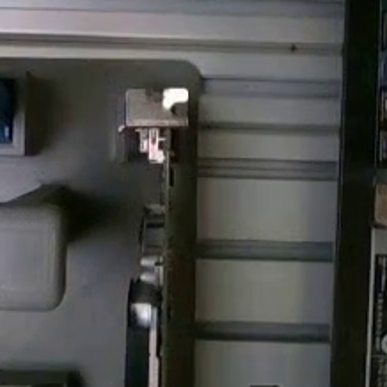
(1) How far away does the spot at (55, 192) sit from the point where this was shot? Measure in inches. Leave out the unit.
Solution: 12.3
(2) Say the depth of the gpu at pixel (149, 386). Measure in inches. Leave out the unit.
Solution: 10.3
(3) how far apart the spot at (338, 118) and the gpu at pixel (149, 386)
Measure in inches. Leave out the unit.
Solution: 6.4
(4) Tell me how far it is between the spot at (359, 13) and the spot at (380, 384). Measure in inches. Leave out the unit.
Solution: 6.7
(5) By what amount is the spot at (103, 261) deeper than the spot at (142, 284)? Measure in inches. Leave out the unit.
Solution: 2.6
